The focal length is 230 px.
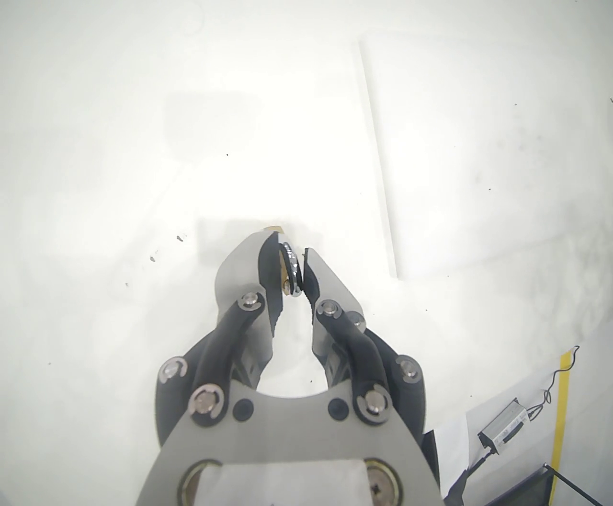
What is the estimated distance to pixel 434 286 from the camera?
210 millimetres

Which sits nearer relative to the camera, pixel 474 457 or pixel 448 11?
pixel 448 11

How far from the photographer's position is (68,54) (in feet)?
0.444

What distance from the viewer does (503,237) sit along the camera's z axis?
0.708 feet

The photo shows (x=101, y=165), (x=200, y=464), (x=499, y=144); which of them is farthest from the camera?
(x=499, y=144)

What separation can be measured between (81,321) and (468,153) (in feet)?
1.122

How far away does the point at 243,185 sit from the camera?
0.553 ft

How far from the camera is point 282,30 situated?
160 millimetres

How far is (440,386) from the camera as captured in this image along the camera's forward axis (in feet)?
0.753

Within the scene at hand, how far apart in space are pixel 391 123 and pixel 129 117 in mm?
194

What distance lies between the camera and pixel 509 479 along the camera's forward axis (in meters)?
1.150

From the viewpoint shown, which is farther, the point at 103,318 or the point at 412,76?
the point at 412,76

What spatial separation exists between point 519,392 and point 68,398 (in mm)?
1743

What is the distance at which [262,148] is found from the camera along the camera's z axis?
0.551ft

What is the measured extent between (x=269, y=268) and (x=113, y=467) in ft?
0.766

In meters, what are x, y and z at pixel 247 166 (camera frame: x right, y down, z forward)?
(-0.037, -0.063, 0.168)

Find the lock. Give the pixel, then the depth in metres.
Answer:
(291, 266), 0.129 metres

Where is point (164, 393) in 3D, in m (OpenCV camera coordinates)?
(-0.039, 0.041, 0.065)
